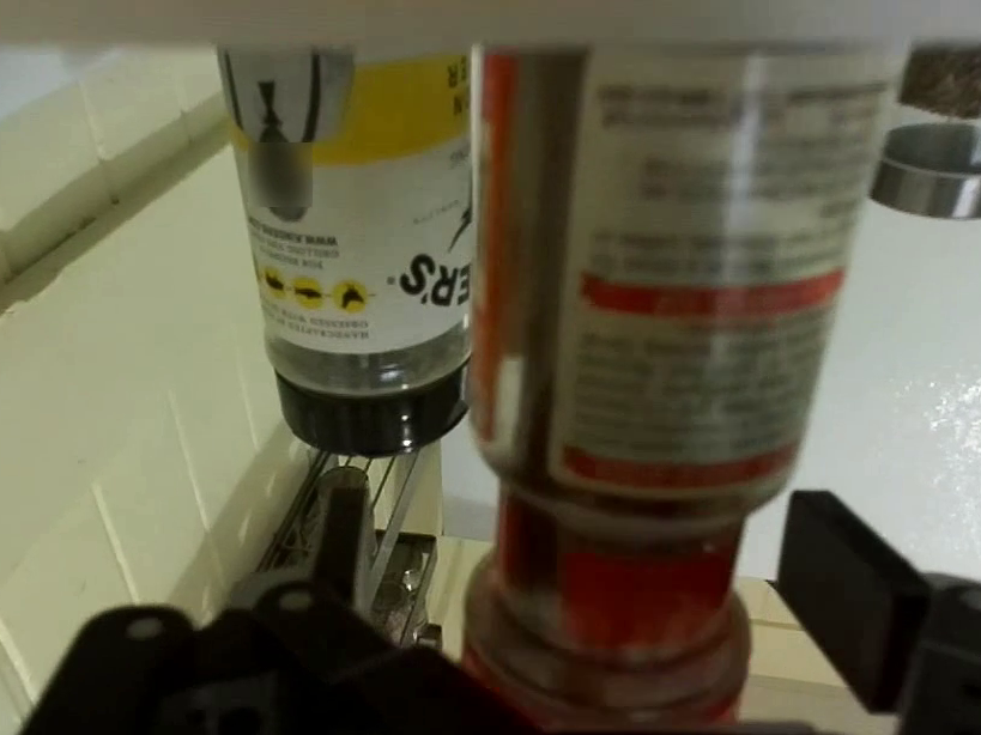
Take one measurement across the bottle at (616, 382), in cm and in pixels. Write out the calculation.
Actual span: about 3.8 cm
Endpoints: (470, 380), (816, 387)
Span in the image = sqrt((816 - 470)^2 + (387 - 380)^2) = 346 px
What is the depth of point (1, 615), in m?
0.367
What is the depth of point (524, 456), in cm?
10.3
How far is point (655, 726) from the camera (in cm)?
11.4
